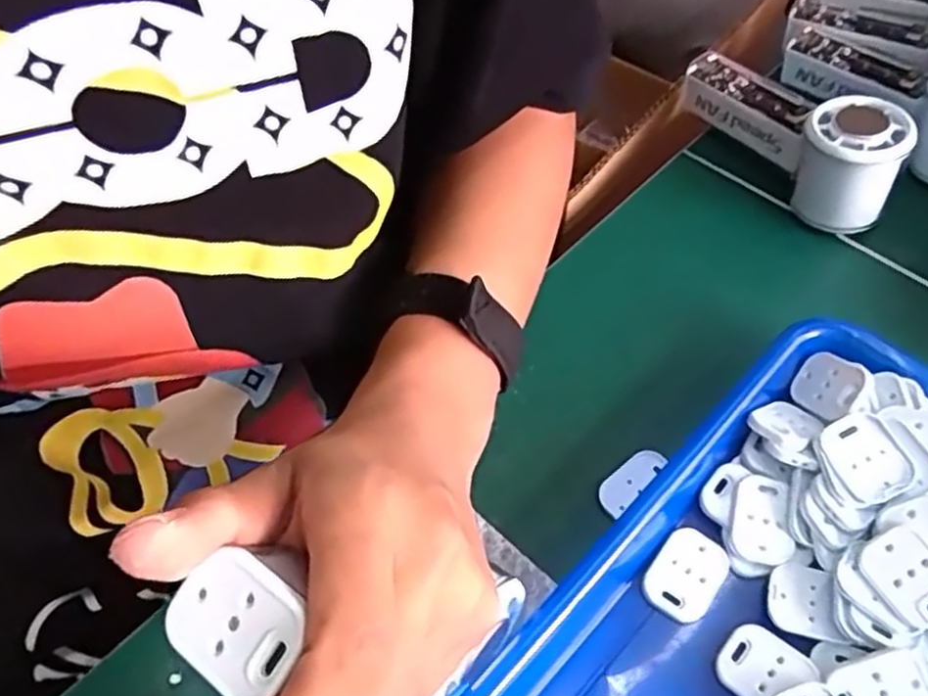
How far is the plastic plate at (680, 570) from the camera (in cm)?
33.2
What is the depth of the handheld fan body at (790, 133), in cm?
46.4
